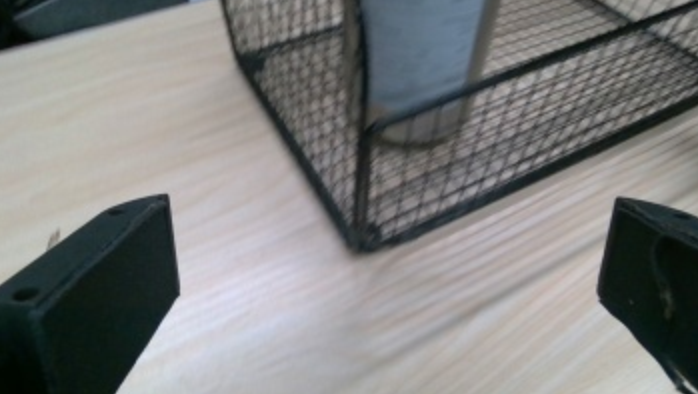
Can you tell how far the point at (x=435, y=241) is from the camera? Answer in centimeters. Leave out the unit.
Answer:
24.4
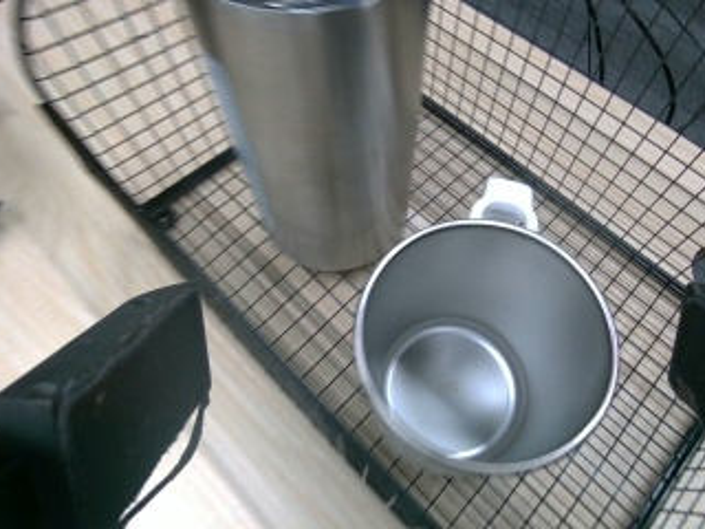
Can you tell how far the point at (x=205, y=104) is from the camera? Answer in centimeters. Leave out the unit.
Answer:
35.7
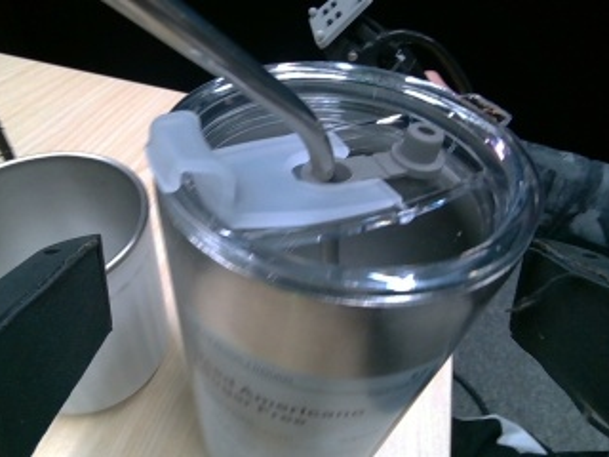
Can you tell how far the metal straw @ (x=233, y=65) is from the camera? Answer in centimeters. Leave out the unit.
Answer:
6.8
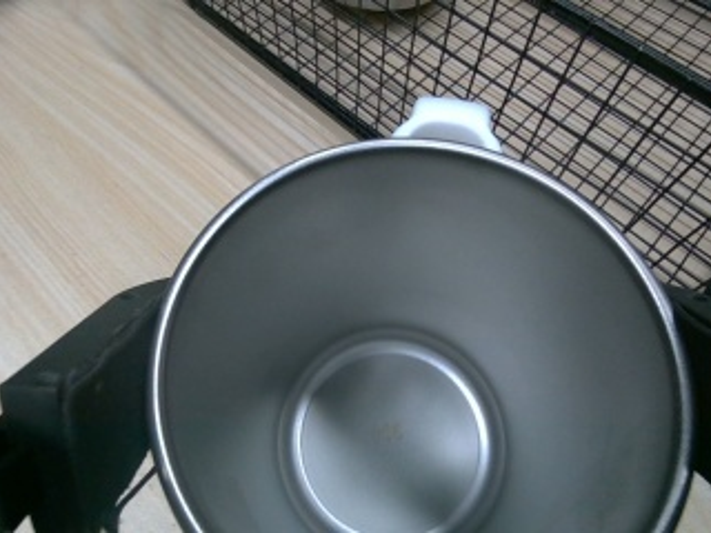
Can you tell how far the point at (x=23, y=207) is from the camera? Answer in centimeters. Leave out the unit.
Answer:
21.3
